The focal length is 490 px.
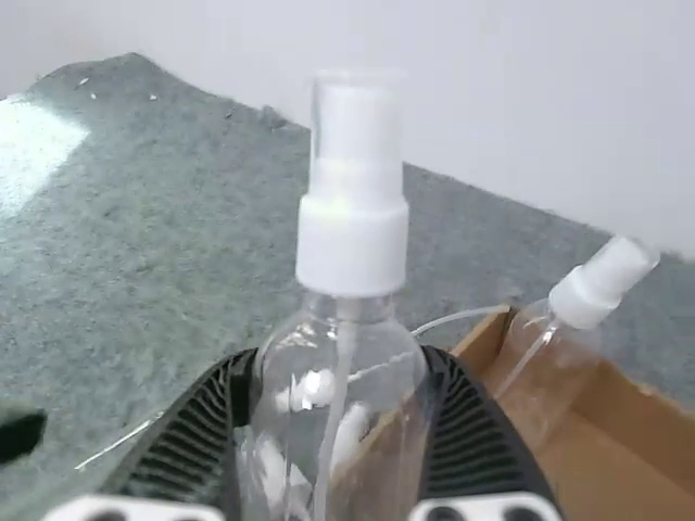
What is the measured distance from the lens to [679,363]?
388mm

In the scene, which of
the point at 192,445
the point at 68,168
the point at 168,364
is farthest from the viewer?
the point at 68,168

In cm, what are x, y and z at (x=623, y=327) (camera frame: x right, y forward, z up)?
(22.2, 40.9, -5.5)

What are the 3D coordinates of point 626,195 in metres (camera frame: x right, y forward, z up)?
(0.257, 0.471, 0.063)

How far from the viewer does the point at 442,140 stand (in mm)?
531

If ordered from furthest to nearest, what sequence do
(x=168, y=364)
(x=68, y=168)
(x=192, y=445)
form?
(x=68, y=168) > (x=168, y=364) > (x=192, y=445)

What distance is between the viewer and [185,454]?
0.088 metres

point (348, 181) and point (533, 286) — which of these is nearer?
point (348, 181)

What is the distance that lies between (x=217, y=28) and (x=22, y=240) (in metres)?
0.356

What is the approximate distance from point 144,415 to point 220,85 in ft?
1.609

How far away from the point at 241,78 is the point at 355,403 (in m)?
0.603

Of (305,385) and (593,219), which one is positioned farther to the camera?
(593,219)

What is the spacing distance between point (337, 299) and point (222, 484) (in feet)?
0.131

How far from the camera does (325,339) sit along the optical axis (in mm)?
106

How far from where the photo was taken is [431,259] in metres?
0.453

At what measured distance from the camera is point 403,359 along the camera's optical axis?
10.9cm

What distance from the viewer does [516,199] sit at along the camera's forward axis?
527mm

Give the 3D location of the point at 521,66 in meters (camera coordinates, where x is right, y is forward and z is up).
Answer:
(0.152, 0.455, 0.180)

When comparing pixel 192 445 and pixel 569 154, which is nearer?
pixel 192 445

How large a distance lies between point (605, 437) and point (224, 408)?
29.1cm

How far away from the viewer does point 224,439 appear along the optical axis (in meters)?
0.093

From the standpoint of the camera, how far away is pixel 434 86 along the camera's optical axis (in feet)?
1.664

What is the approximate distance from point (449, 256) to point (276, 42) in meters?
0.326
